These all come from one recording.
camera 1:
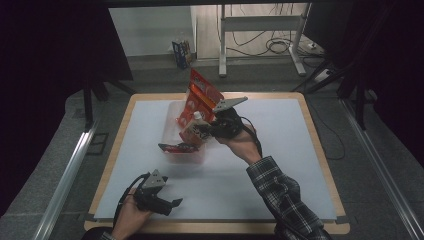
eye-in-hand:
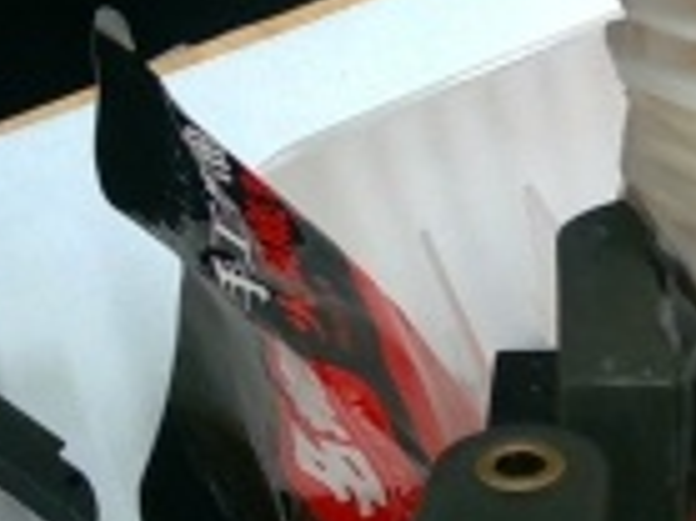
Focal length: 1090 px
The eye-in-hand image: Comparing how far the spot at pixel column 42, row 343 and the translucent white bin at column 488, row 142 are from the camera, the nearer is the translucent white bin at column 488, row 142.
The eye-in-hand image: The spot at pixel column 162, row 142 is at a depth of 180 mm.
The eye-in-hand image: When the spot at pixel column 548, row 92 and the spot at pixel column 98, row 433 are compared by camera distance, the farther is the spot at pixel column 98, row 433.
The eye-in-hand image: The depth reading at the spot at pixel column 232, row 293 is 166 mm.
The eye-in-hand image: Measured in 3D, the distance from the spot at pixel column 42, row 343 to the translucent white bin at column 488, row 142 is 170 mm.
